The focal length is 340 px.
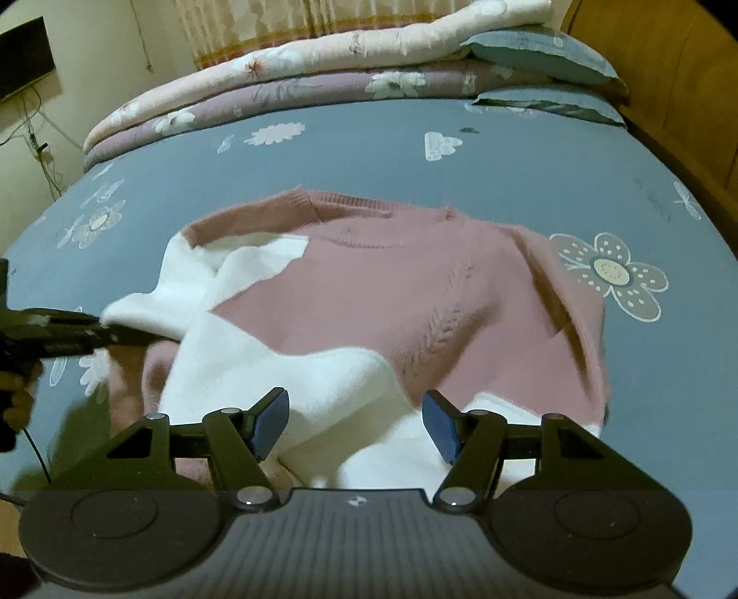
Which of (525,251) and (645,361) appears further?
(525,251)

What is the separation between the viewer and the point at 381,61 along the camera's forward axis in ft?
2.435

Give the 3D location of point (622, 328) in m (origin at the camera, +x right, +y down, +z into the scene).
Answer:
(0.261, 0.010, 0.268)

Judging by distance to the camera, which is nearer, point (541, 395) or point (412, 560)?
point (412, 560)

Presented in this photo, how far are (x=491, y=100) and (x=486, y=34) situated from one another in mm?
186

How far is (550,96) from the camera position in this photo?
65.2 cm

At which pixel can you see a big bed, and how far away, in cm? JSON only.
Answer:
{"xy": [369, 152], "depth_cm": 56.0}

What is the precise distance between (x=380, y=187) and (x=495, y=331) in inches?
11.39

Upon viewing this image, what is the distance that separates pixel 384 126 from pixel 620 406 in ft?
2.181

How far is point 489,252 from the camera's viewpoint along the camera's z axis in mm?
344

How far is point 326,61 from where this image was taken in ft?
2.523

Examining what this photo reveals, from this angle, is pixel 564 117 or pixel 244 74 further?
pixel 244 74

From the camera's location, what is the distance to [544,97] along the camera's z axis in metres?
0.658

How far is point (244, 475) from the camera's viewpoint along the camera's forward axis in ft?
0.210

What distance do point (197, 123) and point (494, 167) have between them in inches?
38.05

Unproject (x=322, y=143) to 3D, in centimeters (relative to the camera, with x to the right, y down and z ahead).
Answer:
(-7.1, -34.8, 62.4)

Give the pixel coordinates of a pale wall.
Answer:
(101,64)

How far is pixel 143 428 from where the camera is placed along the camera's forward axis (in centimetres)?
7.7

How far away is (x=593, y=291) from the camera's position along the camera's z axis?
8.49 inches
